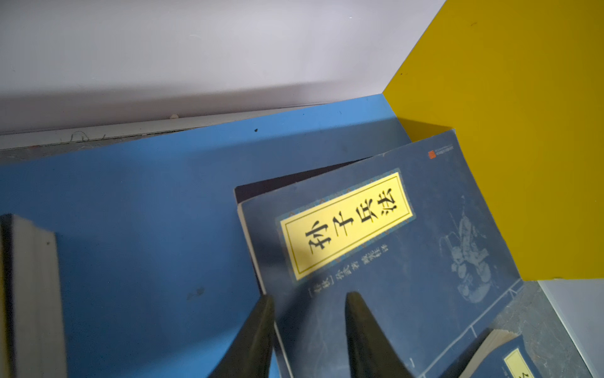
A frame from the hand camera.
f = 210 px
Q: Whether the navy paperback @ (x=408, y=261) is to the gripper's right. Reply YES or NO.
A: YES
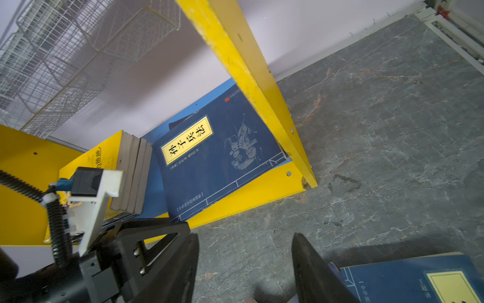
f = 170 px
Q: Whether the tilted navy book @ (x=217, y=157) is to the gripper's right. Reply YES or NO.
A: NO
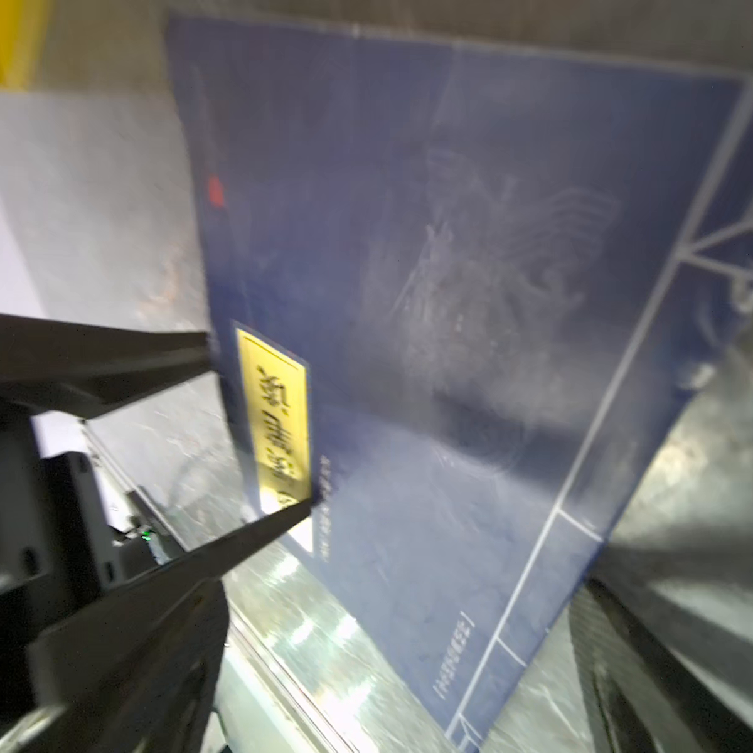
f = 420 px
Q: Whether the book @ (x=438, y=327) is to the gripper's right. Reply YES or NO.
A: YES
